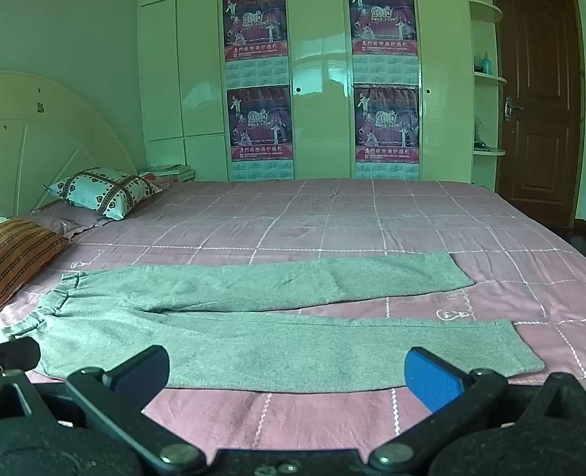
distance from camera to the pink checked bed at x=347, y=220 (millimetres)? 1030 mm
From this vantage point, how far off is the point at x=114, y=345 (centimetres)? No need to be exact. 51 cm
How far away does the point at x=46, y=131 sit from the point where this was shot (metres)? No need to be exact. 1.31 m
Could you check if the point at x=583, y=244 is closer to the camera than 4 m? yes
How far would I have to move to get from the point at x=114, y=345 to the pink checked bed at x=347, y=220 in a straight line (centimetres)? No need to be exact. 71 cm
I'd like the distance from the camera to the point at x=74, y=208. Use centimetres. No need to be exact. 125 cm
